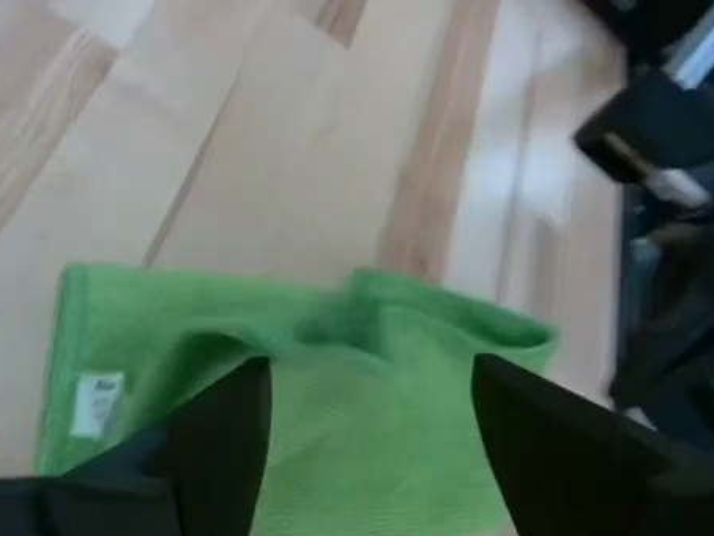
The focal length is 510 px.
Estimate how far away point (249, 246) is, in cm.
20.9
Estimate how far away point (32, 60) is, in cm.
18.3
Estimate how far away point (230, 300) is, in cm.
19.3
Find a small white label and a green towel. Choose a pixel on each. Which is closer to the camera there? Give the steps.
Small white label: at (100, 387), depth ≈ 16.3 cm
Green towel: at (379, 486), depth ≈ 20.3 cm
Compare the depths: 16.3 < 20.3
Closer to the camera: small white label
